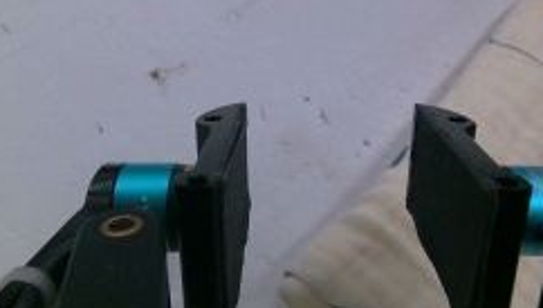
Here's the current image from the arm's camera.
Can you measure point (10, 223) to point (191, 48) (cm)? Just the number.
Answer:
8.2
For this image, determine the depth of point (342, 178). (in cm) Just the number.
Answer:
15.5
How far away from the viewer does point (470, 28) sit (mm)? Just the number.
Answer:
197
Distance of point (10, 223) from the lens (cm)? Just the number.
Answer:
13.7
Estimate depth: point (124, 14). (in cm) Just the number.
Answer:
18.1
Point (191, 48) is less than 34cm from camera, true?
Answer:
yes
